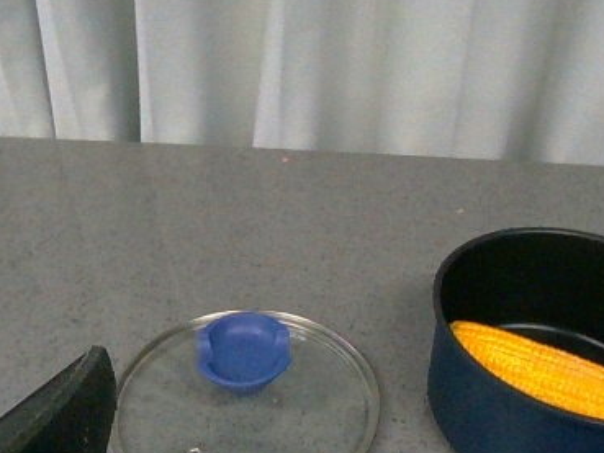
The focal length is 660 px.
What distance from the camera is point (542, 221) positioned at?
0.612 metres

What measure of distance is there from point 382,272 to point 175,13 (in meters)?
0.341

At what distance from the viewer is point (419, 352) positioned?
45.3cm

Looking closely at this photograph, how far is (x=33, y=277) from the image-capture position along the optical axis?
52.8 cm

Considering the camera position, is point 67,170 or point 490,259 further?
point 67,170

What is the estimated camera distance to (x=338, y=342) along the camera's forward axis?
45.8 cm

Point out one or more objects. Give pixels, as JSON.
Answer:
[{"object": "glass lid", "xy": [246, 411]}]

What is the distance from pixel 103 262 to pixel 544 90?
0.488 m

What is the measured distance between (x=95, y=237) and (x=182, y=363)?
0.193 metres

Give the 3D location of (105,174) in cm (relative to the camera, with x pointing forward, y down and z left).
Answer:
(69.3, -5.5, 20.7)

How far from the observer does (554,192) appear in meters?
0.663

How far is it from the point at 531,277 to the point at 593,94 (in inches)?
12.53

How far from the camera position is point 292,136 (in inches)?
28.72

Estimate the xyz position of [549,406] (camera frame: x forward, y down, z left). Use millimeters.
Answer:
(302, 84, -116)

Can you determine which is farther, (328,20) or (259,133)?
(259,133)

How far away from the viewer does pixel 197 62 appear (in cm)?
69.3

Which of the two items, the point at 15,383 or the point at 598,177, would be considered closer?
the point at 15,383

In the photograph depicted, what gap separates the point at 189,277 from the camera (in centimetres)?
52.8
